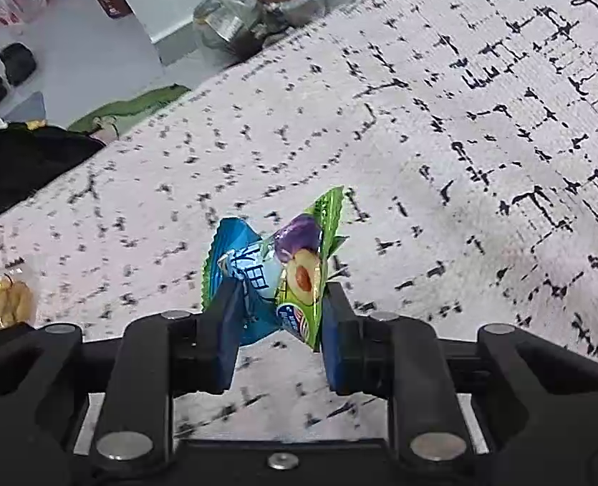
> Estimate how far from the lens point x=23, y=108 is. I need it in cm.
It's about 149.4 centimeters away.
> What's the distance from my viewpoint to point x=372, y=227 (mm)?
Roughly 264 millimeters from the viewpoint.
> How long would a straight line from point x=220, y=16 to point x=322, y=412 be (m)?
~1.039 meters
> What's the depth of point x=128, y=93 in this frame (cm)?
It's 130.7 centimeters away.
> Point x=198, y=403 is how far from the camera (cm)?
Estimated at 25.8 centimeters.
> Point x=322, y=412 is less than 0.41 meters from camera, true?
Yes
